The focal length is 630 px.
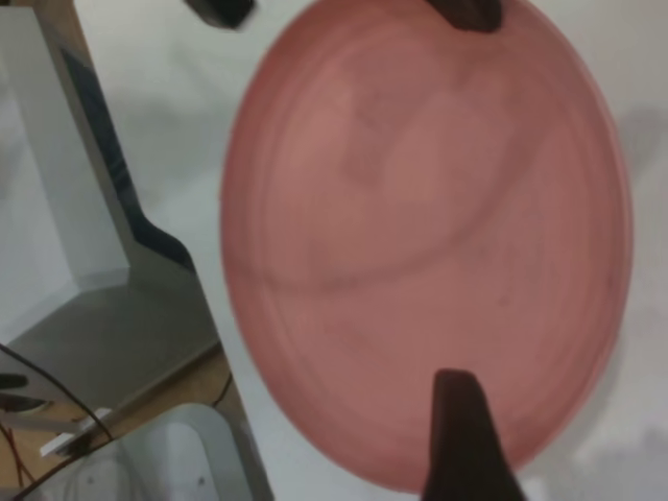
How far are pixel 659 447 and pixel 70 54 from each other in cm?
112.6

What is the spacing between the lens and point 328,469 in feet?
1.23

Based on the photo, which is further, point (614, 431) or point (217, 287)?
point (217, 287)

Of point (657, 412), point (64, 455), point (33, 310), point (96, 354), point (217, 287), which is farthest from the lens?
point (64, 455)

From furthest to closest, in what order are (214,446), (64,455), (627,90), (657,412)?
(64,455) → (214,446) → (627,90) → (657,412)

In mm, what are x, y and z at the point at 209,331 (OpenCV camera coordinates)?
(-256, 163, 1365)

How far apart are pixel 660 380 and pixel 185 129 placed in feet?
1.22

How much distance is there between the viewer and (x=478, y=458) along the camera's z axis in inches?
3.61

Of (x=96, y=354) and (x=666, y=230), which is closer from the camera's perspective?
(x=666, y=230)

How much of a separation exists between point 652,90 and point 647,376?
172 millimetres

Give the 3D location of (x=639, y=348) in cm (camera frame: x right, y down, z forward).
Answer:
(16.3, 4.9, 33.7)

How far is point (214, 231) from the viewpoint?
1.515ft

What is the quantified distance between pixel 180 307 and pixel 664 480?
3.278ft

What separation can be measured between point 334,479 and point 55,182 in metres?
0.79

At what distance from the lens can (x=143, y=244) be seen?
3.440 feet

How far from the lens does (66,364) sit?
1147 millimetres

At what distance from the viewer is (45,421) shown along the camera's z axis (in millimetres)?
1321

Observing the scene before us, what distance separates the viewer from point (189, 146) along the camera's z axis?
1.634ft

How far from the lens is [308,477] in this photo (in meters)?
0.38

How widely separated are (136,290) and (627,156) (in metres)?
0.85

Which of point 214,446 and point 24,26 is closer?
point 214,446

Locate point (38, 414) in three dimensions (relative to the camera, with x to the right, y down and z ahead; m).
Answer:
(-0.643, 0.353, 1.421)

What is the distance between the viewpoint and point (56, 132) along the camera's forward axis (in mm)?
1010
